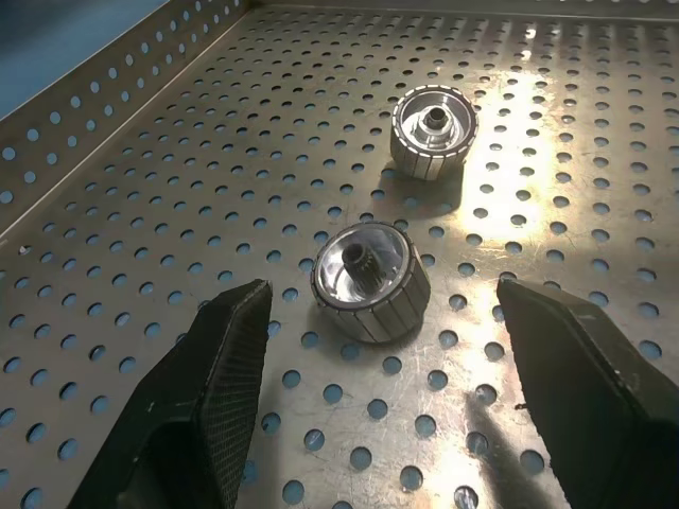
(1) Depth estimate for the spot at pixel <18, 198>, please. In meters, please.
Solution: Roughly 0.216 meters from the viewpoint.
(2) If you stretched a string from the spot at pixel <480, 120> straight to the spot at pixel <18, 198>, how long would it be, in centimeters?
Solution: The distance is about 24.7 centimeters.
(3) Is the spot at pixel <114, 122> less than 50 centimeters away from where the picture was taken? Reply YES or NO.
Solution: YES
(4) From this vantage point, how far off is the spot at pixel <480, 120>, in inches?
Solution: 8.8 inches.
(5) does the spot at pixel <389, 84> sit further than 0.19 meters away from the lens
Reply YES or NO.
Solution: YES
